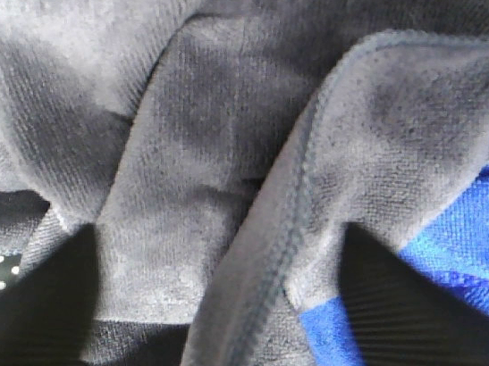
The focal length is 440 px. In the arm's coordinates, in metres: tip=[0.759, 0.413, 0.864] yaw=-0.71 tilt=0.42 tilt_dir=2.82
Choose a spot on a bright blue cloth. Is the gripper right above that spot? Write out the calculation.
Bright blue cloth: pixel (459, 250)
Spot straight below the gripper: (243, 209)
Offset right in the image ≈ 0.066 m
Offset up in the image ≈ -0.014 m
Image right, in the arm's axes = (cos(yaw), sin(yaw)) = (cos(-0.71), sin(-0.71)) = (0.758, -0.652)
Image up, in the arm's axes = (-sin(yaw), cos(yaw)) = (0.652, 0.758)
Move = offset right · image right + offset up · image up = 0.066 · (0.758, -0.652) + (-0.014) · (0.652, 0.758) = (0.041, -0.054) m
New position = tip + move = (0.759, 0.413) + (0.041, -0.054) = (0.800, 0.359) m
Distance to move = √(0.041² + (-0.054)²) = 0.068 m
Lined up (within 0.02 m)? 0.068 ≥ 0.02, so no
